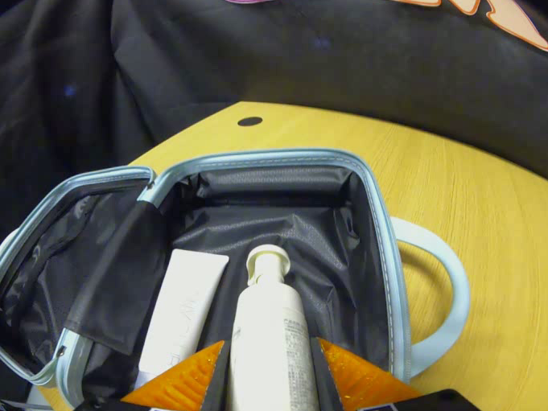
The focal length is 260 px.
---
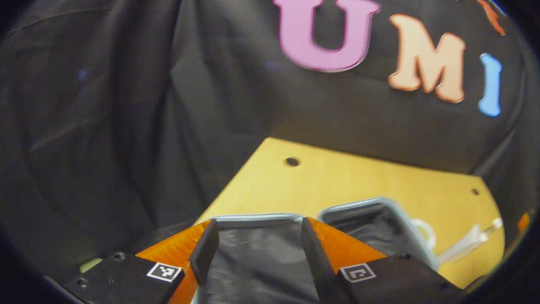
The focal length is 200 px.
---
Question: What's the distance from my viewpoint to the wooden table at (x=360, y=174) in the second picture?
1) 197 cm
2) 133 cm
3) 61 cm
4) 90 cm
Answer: 3) 61 cm

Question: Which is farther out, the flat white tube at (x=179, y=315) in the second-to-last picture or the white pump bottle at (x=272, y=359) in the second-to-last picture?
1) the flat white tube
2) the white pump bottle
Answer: 1) the flat white tube

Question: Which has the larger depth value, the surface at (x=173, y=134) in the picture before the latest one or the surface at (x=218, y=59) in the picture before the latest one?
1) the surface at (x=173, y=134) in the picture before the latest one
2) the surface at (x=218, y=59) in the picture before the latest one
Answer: 1) the surface at (x=173, y=134) in the picture before the latest one

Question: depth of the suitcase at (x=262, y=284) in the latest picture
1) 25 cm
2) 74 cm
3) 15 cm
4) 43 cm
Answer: 1) 25 cm

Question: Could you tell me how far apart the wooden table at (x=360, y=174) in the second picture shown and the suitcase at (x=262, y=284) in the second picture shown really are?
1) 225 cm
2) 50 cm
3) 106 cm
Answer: 2) 50 cm

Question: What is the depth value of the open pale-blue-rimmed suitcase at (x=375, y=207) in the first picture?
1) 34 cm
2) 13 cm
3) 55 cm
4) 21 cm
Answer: 4) 21 cm

